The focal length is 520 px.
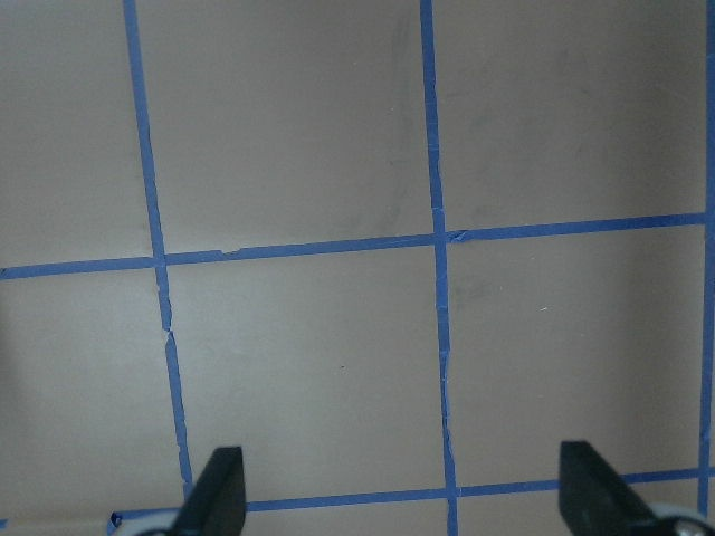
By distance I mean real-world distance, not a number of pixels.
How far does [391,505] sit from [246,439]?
15.0cm

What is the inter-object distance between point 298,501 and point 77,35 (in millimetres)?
452

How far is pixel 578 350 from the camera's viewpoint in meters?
0.466

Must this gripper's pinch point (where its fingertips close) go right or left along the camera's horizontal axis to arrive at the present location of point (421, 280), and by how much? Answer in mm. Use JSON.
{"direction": "right", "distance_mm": 43}

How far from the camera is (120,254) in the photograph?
0.452m

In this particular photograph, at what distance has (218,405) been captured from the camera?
47.1 cm

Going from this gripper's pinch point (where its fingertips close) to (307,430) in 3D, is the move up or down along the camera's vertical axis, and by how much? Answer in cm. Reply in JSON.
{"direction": "down", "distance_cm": 9.0}

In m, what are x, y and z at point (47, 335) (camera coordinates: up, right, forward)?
(-0.059, -0.278, 0.461)

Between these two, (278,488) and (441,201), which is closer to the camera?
(441,201)

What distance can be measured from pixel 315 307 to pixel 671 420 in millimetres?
344

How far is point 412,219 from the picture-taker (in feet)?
1.473

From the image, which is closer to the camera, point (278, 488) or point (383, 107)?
point (383, 107)

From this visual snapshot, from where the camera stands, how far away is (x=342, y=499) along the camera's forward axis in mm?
486

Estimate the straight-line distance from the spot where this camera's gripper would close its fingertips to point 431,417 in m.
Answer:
0.328

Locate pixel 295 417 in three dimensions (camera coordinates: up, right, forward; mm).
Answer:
(-135, -58, 473)

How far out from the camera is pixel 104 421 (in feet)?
1.550

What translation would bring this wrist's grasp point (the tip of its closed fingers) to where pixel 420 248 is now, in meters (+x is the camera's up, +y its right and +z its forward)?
(0.076, 0.042, 0.292)

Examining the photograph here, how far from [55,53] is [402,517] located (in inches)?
20.13

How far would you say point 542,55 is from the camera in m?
0.430

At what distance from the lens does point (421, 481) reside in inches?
19.02

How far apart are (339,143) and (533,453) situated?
1.091 ft

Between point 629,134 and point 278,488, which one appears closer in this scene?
point 629,134

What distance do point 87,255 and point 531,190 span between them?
1.276 ft

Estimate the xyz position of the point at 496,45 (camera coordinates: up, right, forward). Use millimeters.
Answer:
(186, 114, 429)

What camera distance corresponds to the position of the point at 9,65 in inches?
16.92
